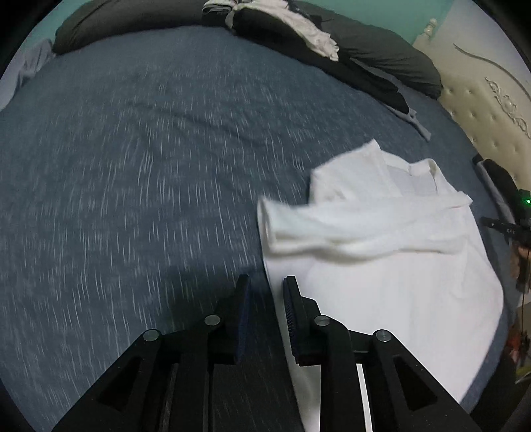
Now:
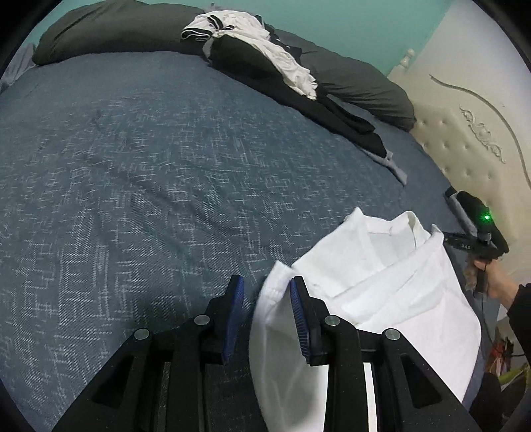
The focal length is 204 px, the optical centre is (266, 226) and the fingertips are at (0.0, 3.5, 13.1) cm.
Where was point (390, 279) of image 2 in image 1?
[406, 207]
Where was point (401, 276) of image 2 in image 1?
[419, 209]
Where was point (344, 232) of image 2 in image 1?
[361, 155]
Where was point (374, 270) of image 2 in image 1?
[392, 194]
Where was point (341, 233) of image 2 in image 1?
[358, 155]
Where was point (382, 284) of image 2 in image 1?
[398, 208]
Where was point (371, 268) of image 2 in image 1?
[388, 192]
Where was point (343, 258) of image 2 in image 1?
[361, 177]
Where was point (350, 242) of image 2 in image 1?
[366, 165]
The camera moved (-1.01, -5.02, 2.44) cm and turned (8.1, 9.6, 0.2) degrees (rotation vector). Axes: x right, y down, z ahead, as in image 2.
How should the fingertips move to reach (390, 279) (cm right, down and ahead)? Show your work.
In image 1: (406, 207)
Lens distortion: too large to triangulate
Depth by eye ≈ 18.1 cm
Right of the camera ≈ 13.0 cm
Down from the camera ≈ 5.6 cm
Offset = (right, down, depth) - fingertips = (13.0, 5.6, 18.1) - (0.0, 3.5, 13.1) = (13.0, 2.1, 5.0) cm
Between the fingers? no
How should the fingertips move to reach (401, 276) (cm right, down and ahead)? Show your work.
In image 1: (419, 209)
Lens distortion: too large to triangulate
Depth by eye ≈ 19.3 cm
Right of the camera ≈ 15.5 cm
Down from the camera ≈ 5.8 cm
Offset = (right, down, depth) - fingertips = (15.5, 5.8, 19.3) - (0.0, 3.5, 13.1) = (15.5, 2.3, 6.2) cm
Between the fingers? no
